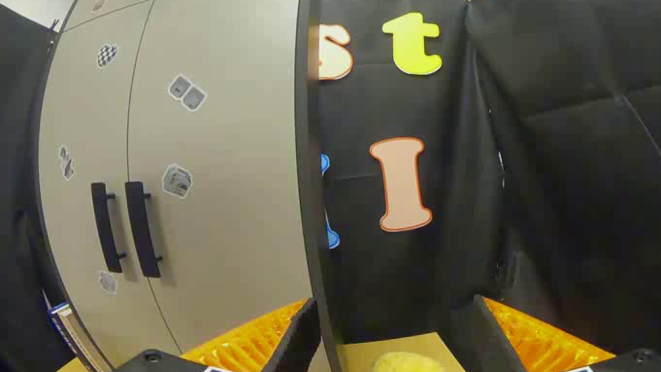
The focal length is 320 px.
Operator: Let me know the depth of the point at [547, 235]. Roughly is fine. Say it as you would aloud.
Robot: Sixty-three centimetres
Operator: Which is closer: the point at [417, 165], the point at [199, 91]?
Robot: The point at [199, 91]
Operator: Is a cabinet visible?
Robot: Yes
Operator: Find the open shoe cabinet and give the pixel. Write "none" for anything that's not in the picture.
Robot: none
